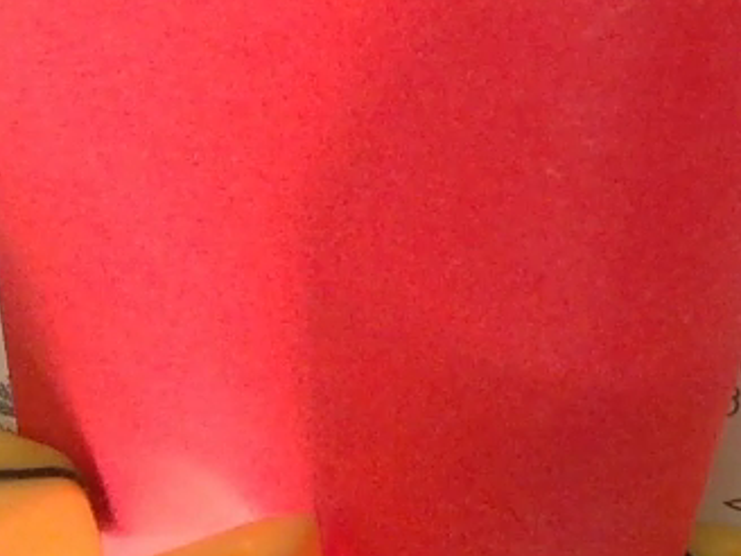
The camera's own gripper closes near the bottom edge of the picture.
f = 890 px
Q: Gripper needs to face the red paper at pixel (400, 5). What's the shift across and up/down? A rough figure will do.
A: 1 cm left, then 6 cm up.
